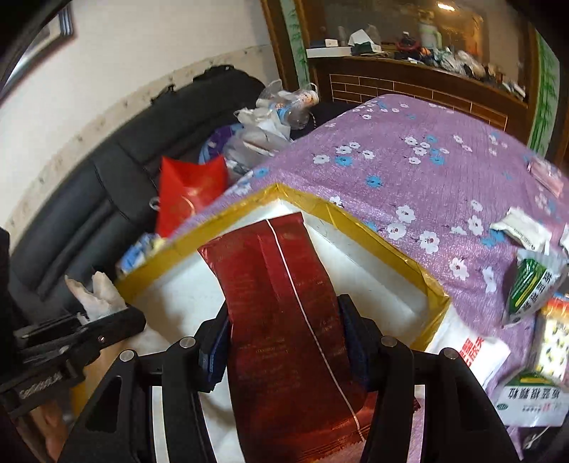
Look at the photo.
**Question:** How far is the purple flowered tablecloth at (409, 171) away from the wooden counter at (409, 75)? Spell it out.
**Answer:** ninety-three centimetres

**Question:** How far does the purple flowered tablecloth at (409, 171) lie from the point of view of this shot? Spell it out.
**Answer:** twenty centimetres

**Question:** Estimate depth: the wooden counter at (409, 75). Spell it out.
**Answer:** sixty-six centimetres

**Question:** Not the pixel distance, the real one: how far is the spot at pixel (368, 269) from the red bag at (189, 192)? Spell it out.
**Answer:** fifty-seven centimetres

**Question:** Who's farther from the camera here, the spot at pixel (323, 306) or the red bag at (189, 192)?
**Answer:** the red bag at (189, 192)

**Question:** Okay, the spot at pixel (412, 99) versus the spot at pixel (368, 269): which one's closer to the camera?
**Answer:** the spot at pixel (368, 269)

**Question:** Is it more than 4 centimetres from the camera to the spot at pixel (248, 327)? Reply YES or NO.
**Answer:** YES

